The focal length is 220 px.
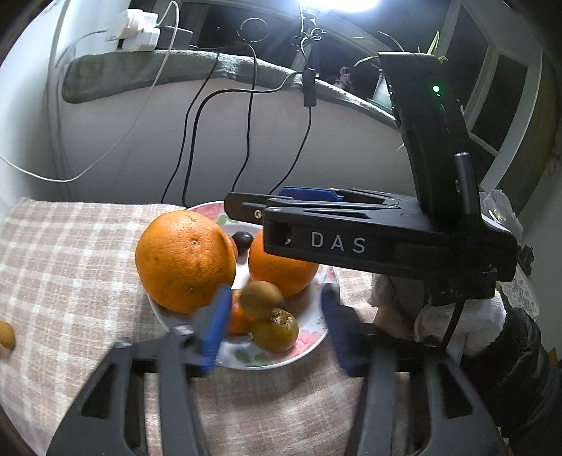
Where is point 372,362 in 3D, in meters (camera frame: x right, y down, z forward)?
(0.030, 0.041, 0.055)

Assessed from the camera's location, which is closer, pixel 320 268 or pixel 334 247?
pixel 334 247

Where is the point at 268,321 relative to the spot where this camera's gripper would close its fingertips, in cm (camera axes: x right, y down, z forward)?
(-0.6, 2.6, 0.8)

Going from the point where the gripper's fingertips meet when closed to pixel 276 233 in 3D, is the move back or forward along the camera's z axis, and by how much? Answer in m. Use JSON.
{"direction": "back", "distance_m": 0.042}

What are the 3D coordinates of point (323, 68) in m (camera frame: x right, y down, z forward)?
(0.235, -0.834, 0.842)

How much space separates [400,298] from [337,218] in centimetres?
6.8

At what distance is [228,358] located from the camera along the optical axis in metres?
0.127

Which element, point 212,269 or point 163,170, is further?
point 163,170

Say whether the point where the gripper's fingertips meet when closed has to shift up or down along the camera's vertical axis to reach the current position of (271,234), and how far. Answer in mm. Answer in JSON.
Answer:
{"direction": "up", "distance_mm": 34}

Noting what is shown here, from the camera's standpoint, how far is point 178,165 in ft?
1.130

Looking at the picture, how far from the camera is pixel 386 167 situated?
1.539 feet

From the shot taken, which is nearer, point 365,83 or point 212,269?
point 212,269

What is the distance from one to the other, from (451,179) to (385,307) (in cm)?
7.8

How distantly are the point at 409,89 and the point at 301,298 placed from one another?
7.33 inches

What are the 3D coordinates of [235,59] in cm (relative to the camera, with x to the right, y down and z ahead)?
(-6.4, -26.6, 24.7)

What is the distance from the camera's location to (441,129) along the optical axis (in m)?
0.062

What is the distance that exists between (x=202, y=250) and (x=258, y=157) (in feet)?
0.979

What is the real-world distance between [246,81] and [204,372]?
1.163ft

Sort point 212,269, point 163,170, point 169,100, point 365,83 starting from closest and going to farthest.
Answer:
point 212,269, point 169,100, point 163,170, point 365,83

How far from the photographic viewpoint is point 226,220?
234 mm

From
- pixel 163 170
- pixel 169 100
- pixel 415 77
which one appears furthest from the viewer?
pixel 163 170

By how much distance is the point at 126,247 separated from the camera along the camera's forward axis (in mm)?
188

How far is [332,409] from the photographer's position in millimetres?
135

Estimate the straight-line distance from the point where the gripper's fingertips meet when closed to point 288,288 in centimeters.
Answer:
4.3

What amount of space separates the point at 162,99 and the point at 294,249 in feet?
1.113

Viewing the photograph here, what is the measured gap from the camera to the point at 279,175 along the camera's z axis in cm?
42.5

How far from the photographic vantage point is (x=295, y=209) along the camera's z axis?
0.088 meters
